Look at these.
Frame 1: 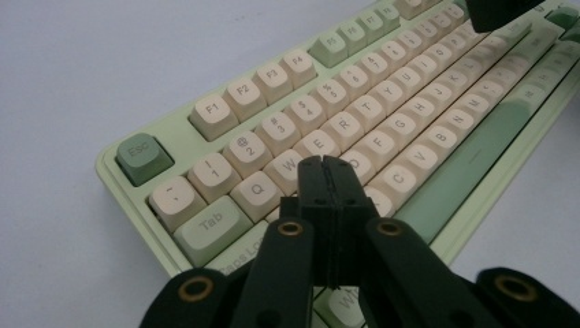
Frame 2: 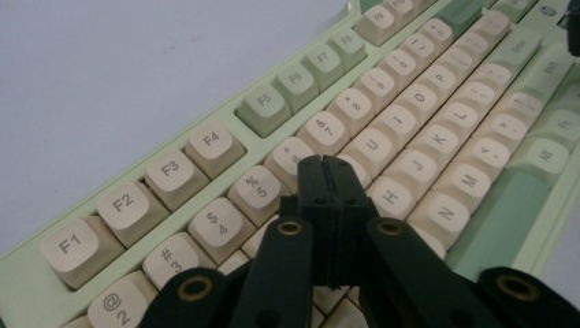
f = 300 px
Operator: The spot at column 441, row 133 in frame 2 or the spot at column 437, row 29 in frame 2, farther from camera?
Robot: The spot at column 437, row 29 in frame 2.
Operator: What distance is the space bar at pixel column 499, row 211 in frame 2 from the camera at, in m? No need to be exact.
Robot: 0.11 meters.
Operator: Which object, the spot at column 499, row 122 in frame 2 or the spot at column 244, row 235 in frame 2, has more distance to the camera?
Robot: The spot at column 499, row 122 in frame 2.
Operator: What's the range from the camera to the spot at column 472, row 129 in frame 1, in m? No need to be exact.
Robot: 0.16 meters.
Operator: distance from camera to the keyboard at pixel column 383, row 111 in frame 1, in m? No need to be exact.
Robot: 0.16 meters.
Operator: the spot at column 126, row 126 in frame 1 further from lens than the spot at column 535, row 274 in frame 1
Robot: Yes.
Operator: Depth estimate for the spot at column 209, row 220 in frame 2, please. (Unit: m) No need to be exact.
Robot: 0.10 meters.
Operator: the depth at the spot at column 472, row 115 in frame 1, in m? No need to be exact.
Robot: 0.16 meters.
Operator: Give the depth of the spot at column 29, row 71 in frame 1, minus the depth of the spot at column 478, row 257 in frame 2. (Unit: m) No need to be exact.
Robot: 0.10 meters.
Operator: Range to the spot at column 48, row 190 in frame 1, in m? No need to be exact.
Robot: 0.15 meters.
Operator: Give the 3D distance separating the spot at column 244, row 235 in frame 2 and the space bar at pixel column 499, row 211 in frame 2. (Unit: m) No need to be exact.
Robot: 0.10 meters.
